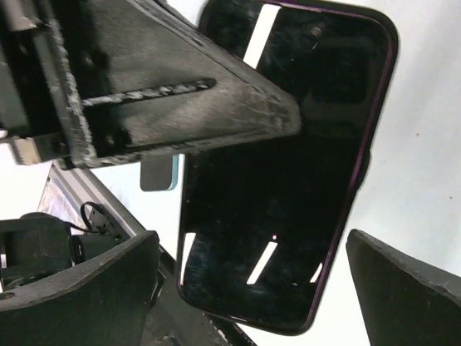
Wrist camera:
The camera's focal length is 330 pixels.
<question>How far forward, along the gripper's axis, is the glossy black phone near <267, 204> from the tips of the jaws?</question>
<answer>0.9 centimetres forward.</answer>
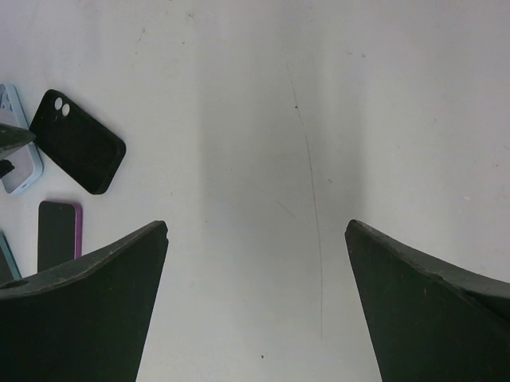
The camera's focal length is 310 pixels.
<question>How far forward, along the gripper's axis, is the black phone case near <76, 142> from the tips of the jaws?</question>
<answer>20.9 centimetres forward.</answer>
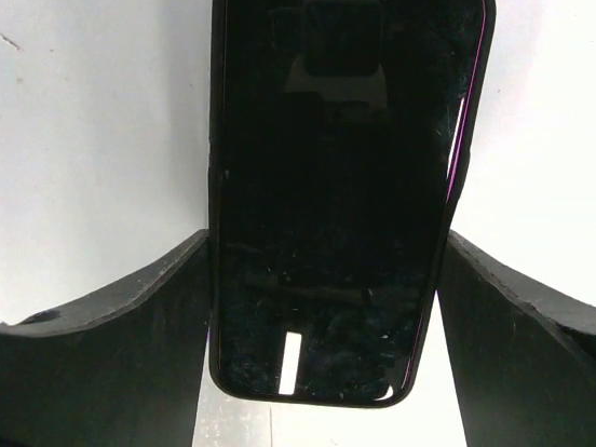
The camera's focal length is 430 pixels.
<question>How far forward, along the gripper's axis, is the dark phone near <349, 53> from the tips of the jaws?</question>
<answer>1.9 centimetres forward.</answer>
